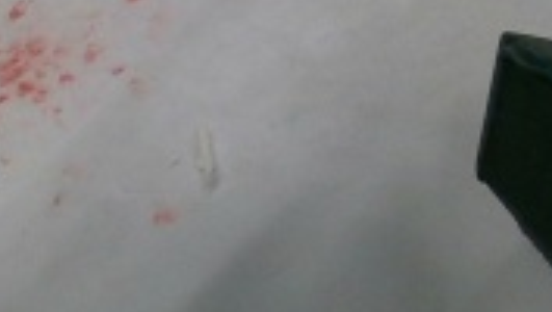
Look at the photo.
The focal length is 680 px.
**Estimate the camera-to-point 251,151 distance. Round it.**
Roughly 14cm.

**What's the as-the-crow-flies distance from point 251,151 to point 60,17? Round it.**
Roughly 6cm.

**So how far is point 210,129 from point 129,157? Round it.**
Roughly 2cm.

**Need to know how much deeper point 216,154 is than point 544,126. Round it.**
Roughly 4cm.

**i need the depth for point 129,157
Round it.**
Roughly 14cm.

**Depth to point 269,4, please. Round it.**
Roughly 15cm.

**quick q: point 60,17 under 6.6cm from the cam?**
No.

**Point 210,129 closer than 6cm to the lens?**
No.

